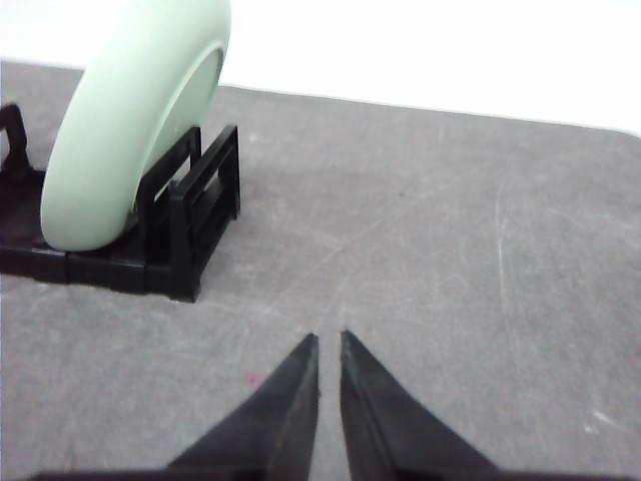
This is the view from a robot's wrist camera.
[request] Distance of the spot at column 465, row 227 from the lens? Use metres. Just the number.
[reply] 0.404
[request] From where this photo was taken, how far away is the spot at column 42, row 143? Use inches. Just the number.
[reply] 18.5
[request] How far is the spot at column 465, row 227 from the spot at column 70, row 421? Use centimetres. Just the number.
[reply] 32.3
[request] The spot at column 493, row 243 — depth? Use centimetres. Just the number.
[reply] 38.6
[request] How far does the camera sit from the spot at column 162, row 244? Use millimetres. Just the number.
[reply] 294
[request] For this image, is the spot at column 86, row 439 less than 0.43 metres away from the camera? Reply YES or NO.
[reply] YES
